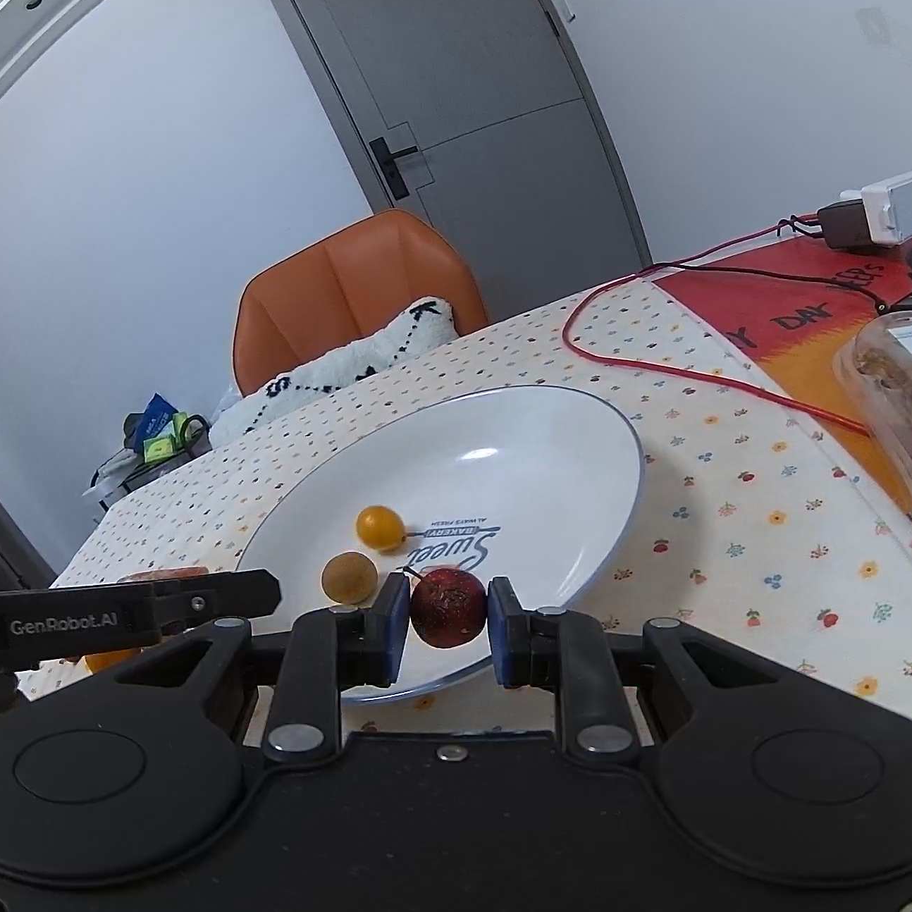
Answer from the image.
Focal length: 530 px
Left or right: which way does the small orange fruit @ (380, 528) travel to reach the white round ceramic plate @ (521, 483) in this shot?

right

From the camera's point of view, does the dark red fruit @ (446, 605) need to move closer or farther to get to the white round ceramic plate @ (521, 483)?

farther

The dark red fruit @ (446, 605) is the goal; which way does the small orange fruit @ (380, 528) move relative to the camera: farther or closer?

closer

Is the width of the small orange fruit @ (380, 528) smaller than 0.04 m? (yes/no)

yes

